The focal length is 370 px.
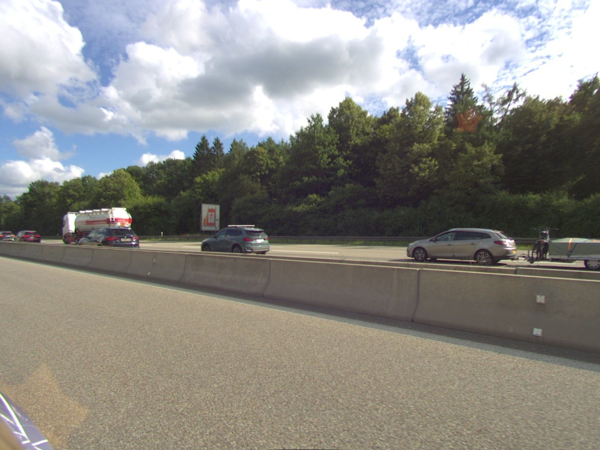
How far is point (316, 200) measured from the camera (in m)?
46.1

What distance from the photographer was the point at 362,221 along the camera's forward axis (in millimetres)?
39876

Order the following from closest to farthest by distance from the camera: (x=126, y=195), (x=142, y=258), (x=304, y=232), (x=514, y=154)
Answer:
(x=142, y=258), (x=514, y=154), (x=304, y=232), (x=126, y=195)

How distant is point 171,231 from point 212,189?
1142 centimetres

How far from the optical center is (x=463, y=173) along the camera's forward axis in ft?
111

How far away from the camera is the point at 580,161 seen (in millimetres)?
35449

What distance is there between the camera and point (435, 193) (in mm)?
39752

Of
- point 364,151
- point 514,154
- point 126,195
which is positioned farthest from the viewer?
point 126,195

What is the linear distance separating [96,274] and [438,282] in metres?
11.8

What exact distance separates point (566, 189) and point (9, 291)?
4269 cm

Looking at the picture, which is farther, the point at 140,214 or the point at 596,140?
the point at 140,214

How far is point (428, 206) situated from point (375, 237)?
6.06 metres

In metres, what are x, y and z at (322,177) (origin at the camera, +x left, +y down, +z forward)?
(-3.66, -7.31, 59.11)

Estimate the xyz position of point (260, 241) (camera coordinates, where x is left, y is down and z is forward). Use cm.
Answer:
(195, 81, 1861)

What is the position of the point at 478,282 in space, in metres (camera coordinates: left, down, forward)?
(-2.58, 0.80, 5.36)

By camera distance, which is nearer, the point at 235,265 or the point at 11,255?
the point at 235,265

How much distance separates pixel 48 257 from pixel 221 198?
54.3 m

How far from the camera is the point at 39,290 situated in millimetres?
9627

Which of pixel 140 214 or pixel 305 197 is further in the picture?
pixel 140 214

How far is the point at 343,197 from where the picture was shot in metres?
42.6

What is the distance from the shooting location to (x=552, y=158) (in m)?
39.9

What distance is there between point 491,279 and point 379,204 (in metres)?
45.9

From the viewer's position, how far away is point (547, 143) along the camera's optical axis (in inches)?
1503
